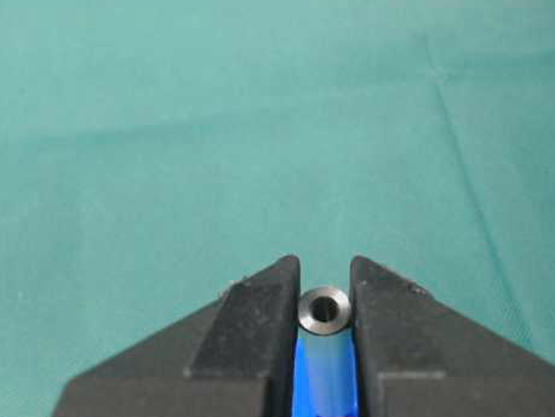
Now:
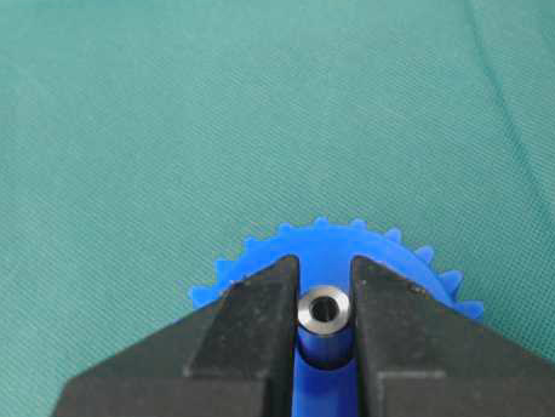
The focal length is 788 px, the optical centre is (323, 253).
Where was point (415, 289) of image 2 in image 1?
on the gripper
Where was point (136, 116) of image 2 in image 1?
[180, 232]
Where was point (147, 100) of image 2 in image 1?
[189, 218]
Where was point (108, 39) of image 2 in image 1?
[157, 167]
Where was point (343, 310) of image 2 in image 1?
moved
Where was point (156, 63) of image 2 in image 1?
[197, 187]
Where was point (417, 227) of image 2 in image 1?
hidden
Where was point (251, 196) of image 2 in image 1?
hidden
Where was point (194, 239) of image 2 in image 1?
hidden
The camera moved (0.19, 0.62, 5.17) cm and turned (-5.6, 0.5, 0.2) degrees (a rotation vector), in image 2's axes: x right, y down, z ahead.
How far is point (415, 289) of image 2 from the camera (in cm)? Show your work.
Match in image 1: it moves with the camera, so can't triangulate
Depth ≈ 13.1 cm
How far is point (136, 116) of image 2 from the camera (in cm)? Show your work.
Match in image 1: (180, 232)
Lens distortion: small
With the camera's turn undone = (180, 232) rotated by (5.6, -0.5, -0.2) degrees = (172, 155)
Shift in y = 155 - 116 = 39 px
Pixels from centre = 155 - 253 = -98 px
Depth = (focal length · move down - pixels from centre · move ahead) / shift = (788 · 0.62 - (-98) · 5.17) / 39 = (488.56 - (-506.66)) / 39 = 995.22 / 39 = 25.5 cm
